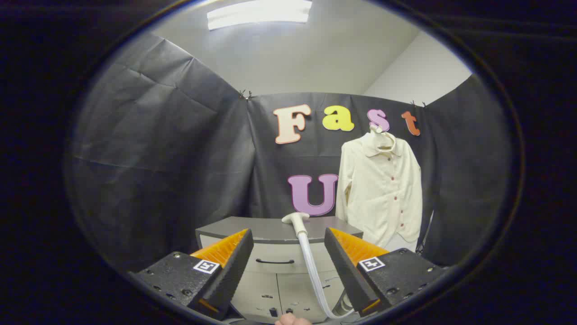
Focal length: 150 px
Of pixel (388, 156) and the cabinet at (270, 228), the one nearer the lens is the cabinet at (270, 228).
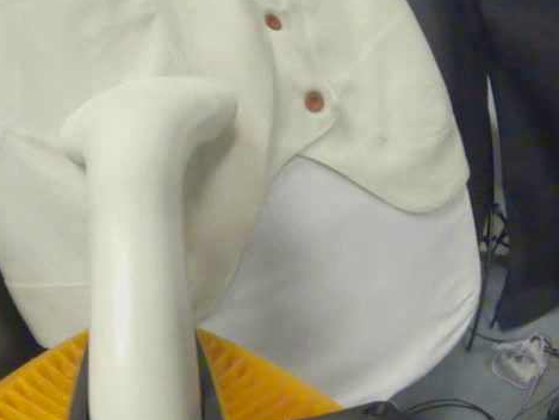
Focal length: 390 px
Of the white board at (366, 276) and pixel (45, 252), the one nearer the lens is pixel (45, 252).
